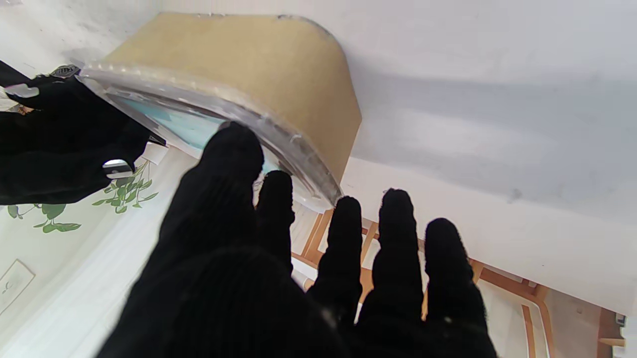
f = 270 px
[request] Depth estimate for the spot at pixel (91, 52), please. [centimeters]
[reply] 28.2
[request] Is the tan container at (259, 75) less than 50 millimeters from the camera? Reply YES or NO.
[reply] NO.
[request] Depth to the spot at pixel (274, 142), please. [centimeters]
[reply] 11.8
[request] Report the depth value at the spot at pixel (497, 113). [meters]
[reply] 0.130
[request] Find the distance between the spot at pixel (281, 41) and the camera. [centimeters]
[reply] 12.3
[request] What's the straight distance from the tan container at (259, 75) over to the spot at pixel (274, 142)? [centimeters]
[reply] 2.8
